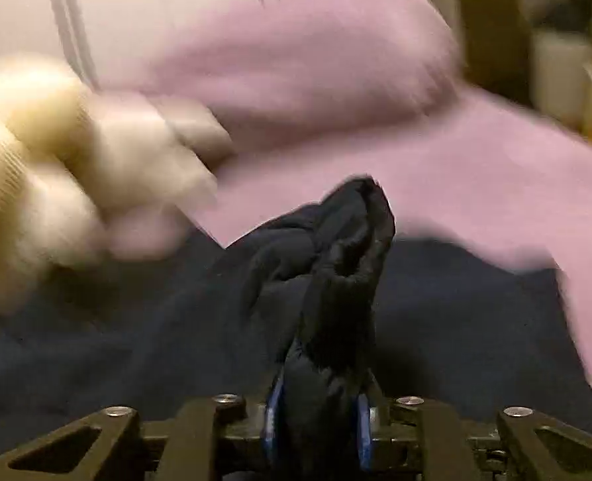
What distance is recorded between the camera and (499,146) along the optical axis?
1.698 ft

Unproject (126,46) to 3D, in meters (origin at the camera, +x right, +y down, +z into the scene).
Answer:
(-0.687, -0.781, 1.798)

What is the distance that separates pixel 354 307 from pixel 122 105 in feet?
1.849

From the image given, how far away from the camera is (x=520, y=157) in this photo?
0.478m

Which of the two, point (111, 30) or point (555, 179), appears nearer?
point (555, 179)

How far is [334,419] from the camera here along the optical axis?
11.4 centimetres

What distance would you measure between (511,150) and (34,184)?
1.642ft

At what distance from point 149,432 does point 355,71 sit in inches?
23.16

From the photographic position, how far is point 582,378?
17.8 centimetres

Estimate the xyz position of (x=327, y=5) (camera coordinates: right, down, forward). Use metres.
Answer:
(0.041, -0.326, 0.630)

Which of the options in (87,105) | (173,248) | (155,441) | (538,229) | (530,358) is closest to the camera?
(155,441)

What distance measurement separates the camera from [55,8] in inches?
66.05

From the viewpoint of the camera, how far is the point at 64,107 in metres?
0.478

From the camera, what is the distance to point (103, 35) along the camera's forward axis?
1.762 m

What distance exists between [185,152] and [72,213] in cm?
17.9

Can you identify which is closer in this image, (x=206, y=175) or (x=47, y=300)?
(x=47, y=300)

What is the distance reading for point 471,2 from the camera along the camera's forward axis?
3001mm

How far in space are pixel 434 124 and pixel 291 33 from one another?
0.747ft

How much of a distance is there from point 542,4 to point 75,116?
2656 millimetres

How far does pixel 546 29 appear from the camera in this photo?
6.147ft

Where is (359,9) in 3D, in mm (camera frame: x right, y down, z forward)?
(84, -317, 620)

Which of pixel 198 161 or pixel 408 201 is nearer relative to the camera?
pixel 408 201

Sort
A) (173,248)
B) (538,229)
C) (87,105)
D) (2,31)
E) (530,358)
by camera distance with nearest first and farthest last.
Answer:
(530,358), (538,229), (173,248), (87,105), (2,31)
